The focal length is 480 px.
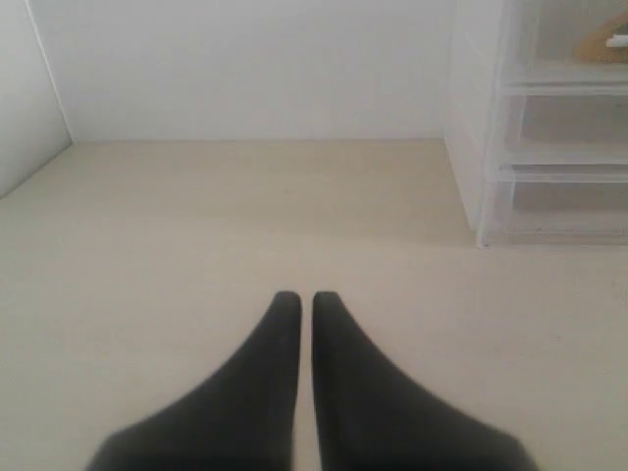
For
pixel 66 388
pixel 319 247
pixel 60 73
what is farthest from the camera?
pixel 60 73

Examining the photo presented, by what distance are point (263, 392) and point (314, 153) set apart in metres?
0.577

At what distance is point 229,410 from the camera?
0.210ft

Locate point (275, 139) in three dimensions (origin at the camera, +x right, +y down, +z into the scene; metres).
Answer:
(-0.051, -0.102, 0.664)

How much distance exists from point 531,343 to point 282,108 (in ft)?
1.375

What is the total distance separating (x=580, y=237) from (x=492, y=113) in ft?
0.482

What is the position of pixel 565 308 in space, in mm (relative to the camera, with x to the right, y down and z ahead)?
(195, 73, 375)

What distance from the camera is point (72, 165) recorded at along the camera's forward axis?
0.640 meters

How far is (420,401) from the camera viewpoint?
2.74 inches

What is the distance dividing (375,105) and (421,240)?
237 millimetres

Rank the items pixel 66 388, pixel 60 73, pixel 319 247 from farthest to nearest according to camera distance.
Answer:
pixel 60 73 → pixel 319 247 → pixel 66 388

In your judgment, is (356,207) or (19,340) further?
(356,207)

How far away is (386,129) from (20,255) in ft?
1.458

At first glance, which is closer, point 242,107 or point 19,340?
point 19,340

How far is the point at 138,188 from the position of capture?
574mm

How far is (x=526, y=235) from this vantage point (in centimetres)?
44.4

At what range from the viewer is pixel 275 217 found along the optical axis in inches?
19.90

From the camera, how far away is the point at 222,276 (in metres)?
0.426

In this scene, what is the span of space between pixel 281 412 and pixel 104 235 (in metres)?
0.472

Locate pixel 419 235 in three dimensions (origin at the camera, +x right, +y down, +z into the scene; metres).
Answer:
(0.104, 0.021, 0.466)

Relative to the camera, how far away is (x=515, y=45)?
366mm

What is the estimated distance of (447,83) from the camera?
0.602 metres

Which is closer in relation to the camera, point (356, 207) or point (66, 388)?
point (66, 388)
